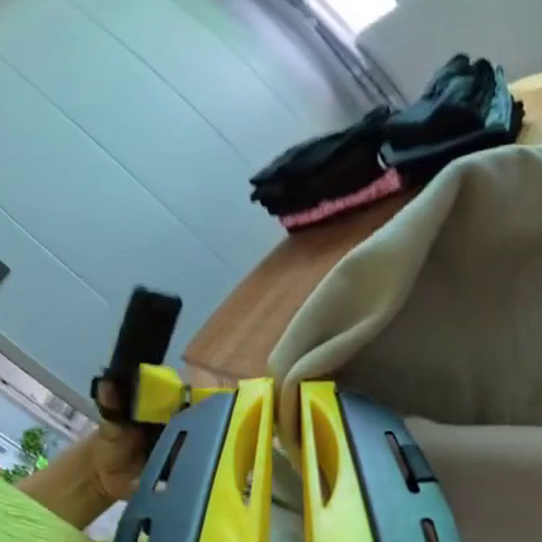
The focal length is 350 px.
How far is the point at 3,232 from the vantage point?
4.724ft

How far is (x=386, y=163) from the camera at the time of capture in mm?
936

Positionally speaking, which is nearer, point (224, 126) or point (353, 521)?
point (353, 521)

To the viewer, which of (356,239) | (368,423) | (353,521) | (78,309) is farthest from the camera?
(78,309)

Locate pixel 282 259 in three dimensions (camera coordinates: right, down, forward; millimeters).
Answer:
(37, -39, 1204)

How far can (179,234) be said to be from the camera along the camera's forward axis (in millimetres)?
1843

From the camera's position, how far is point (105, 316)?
161.0cm

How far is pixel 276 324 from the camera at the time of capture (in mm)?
847

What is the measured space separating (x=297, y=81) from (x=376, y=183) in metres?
1.718

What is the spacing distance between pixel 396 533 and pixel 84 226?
6.054 ft

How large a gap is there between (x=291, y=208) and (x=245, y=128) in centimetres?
107.6

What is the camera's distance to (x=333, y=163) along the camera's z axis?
3.449ft

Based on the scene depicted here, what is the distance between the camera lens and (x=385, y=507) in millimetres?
60

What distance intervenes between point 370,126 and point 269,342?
2.097 ft

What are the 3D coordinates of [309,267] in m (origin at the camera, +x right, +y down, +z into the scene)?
(0.104, -0.013, 0.994)

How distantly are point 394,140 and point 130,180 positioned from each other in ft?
4.412

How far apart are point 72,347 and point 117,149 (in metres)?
1.007

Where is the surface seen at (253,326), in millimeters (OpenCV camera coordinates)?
(-47, 143, 924)

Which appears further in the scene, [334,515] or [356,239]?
[356,239]

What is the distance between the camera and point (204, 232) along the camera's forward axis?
1.909 m

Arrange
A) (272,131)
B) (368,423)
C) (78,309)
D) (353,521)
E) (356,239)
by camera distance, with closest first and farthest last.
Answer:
1. (353,521)
2. (368,423)
3. (356,239)
4. (78,309)
5. (272,131)

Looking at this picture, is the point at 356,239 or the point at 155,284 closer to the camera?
the point at 356,239

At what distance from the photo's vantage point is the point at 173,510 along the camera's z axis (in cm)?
6.2
